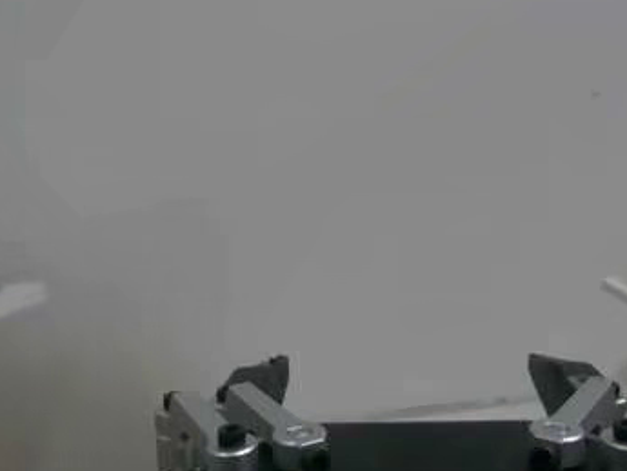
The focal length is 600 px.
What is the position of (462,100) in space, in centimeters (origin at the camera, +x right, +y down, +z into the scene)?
(15.8, -14.1, 61.3)

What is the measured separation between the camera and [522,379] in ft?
2.140

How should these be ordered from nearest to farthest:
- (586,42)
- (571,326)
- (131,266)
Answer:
(586,42) → (571,326) → (131,266)

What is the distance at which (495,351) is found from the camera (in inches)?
25.63

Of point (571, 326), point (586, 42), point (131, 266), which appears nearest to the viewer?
point (586, 42)

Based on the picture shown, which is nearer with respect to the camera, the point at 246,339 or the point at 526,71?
the point at 526,71

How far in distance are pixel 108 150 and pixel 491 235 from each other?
428 mm

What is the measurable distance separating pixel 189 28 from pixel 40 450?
51.9 cm

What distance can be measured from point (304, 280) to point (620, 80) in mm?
398

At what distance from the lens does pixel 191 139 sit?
0.662m

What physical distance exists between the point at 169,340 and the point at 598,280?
0.484 m

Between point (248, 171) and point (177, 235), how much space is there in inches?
4.23

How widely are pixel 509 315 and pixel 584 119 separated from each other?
22.5 centimetres

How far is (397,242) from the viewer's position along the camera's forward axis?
0.647 meters

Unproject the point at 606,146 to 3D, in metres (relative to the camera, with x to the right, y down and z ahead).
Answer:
(0.309, -0.094, 0.598)

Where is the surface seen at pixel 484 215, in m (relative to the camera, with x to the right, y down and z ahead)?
(0.185, -0.022, 0.628)

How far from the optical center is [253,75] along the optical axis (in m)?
0.641

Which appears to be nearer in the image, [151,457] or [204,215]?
[204,215]

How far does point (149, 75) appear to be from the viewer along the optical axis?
65.8cm

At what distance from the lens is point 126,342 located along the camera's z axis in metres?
0.709

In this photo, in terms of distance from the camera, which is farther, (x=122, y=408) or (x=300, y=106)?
(x=122, y=408)

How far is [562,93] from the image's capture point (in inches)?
23.48

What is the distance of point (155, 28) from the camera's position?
2.129 feet
